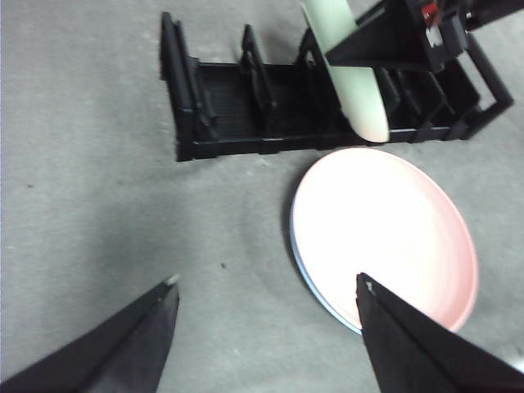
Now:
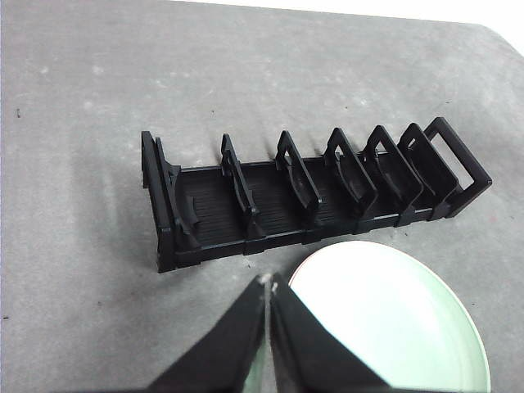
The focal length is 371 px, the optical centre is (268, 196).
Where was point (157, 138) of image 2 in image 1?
[178, 21]
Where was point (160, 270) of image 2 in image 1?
[178, 159]
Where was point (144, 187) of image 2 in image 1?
[161, 78]
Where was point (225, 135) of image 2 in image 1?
[248, 26]
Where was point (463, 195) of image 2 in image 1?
[482, 116]
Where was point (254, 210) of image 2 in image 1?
[274, 105]
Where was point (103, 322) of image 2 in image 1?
[123, 200]
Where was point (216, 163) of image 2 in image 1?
[235, 61]
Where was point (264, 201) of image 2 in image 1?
[281, 104]
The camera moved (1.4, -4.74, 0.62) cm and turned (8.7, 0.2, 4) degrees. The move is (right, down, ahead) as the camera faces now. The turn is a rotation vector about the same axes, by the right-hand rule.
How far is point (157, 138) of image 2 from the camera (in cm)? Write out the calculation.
In image 1: (178, 21)
Lens distortion: small
Without the rotation = (178, 21) rotated by (-8.7, -0.2, -4) degrees = (172, 92)
Disparity in y = 92 - 138 = -46 px
Pixels from centre = 92 - 196 = -104 px
Depth = (focal length * move down - pixels from centre * move ahead) / disparity = (371 * (-4.74) - (-104) * 0.62) / (-46) = (-1758.54 - (-64.48)) / (-46) = -1694.06 / (-46) = 36.8 cm
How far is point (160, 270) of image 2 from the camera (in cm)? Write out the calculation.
In image 1: (178, 159)
Lens distortion: small
Without the rotation = (178, 159) rotated by (-8.7, -0.2, -4) degrees = (176, 222)
Disparity in y = 222 - 270 = -48 px
Pixels from centre = 222 - 196 = 26 px
Depth = (focal length * move down - pixels from centre * move ahead) / disparity = (371 * (-4.74) - 26 * 0.62) / (-48) = (-1758.54 - 16.12) / (-48) = -1774.66 / (-48) = 37.0 cm
